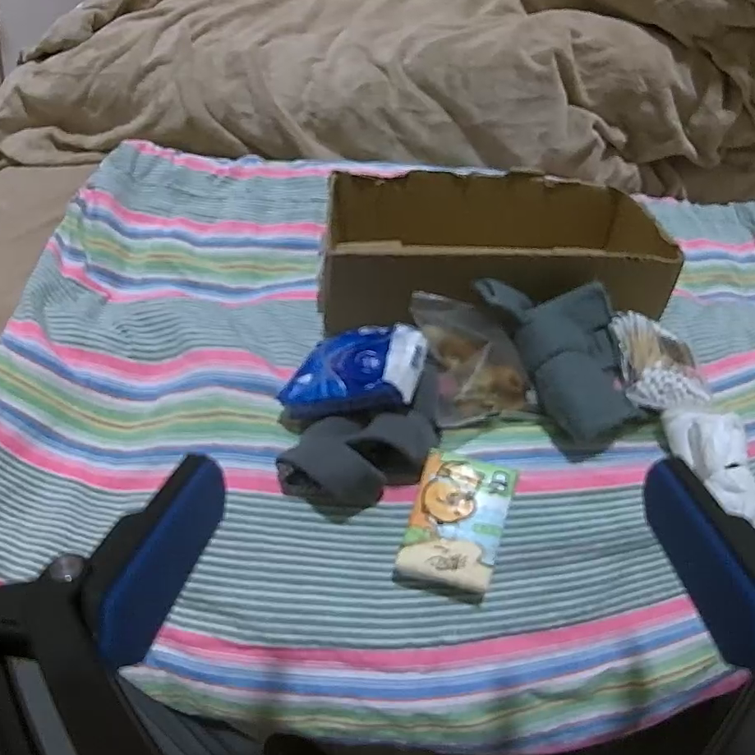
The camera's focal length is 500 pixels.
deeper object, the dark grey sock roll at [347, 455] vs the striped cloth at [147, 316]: striped cloth
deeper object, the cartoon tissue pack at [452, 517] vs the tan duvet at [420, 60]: tan duvet
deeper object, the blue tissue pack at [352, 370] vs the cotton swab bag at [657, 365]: cotton swab bag
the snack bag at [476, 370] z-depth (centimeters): 28.6
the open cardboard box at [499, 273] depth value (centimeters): 31.4
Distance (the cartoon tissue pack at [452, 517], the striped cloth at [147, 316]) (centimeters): 25.2
